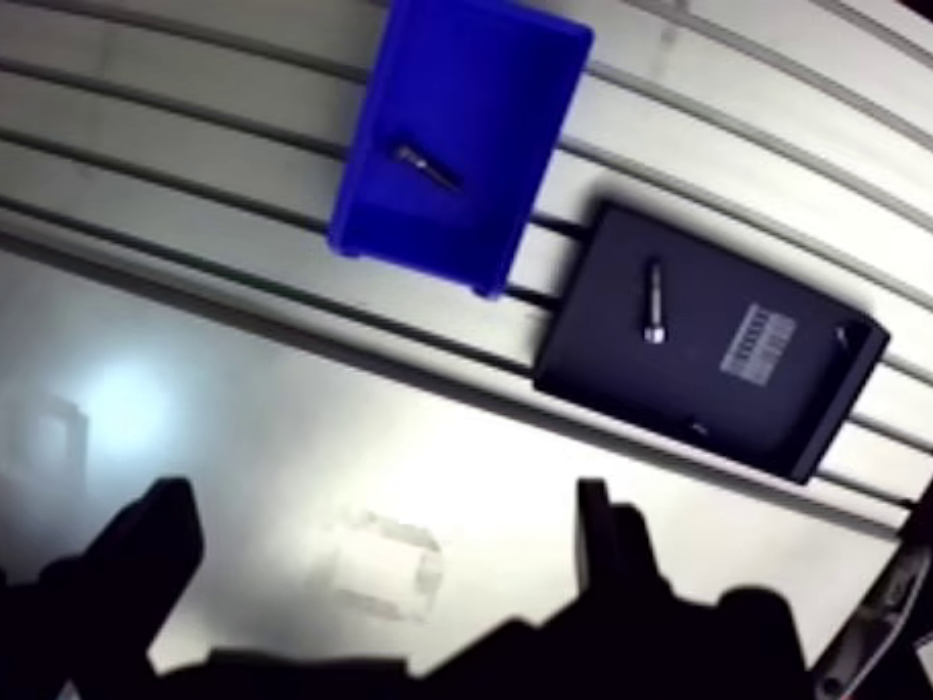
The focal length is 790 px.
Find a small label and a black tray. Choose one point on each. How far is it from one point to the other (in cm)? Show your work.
Small label: pixel (758, 342), depth ≈ 50.6 cm
Black tray: pixel (807, 420), depth ≈ 52.6 cm
Gap in the image plane ≈ 6.8 cm
Depth gap = 52.6 − 50.6 = 2.0 cm
Total distance = √(gap in the image plane² + depth gap²) = √(6.8² + 2.0²) = 7.1 cm
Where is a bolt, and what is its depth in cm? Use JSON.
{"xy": [655, 299], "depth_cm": 48.4}
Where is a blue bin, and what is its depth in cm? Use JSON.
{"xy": [500, 117], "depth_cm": 44.9}
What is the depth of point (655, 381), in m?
0.519
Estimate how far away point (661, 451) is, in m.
0.549
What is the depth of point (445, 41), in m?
0.428
